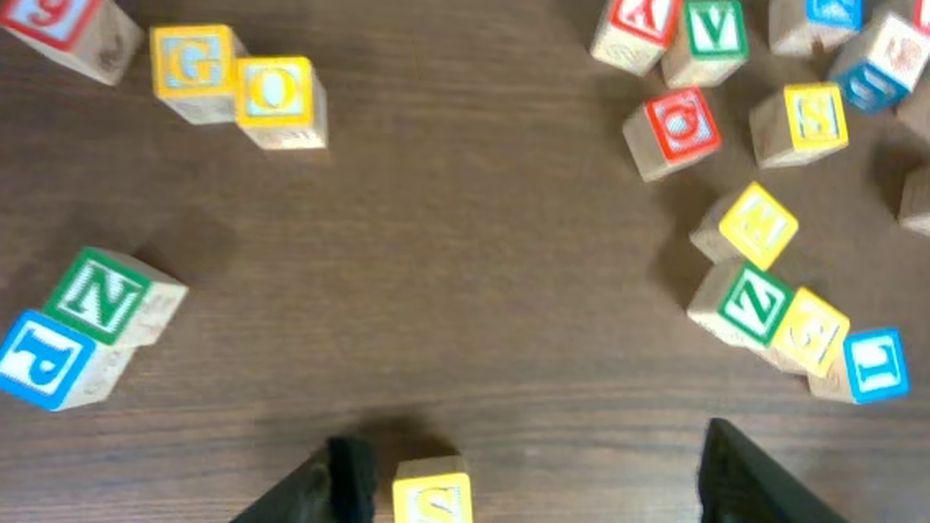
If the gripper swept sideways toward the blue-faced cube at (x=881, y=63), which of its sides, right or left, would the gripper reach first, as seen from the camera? left
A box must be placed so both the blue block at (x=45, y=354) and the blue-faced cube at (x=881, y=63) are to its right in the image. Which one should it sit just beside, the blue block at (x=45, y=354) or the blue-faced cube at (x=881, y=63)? the blue block
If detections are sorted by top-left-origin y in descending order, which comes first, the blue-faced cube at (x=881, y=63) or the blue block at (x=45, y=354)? the blue block
